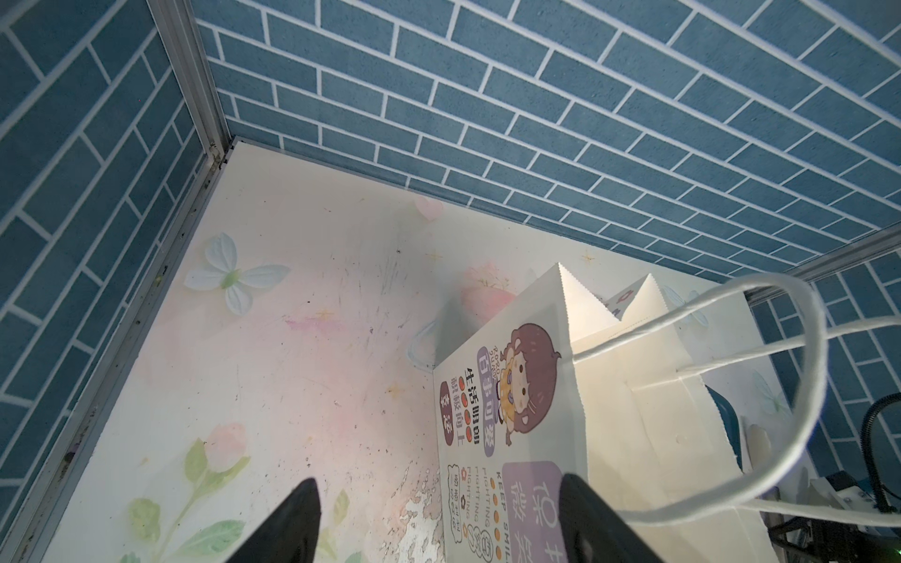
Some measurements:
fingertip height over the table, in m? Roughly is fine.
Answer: 0.33
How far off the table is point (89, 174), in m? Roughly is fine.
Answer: 0.09
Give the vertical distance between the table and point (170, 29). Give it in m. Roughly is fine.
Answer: 0.14
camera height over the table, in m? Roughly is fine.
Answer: 0.43
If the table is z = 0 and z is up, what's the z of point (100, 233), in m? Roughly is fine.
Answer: 0.05
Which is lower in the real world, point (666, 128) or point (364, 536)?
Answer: point (364, 536)
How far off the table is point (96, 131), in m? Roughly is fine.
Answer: 0.12
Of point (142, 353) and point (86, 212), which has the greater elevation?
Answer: point (86, 212)
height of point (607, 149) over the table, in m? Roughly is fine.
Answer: 0.18
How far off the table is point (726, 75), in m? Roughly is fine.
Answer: 0.31
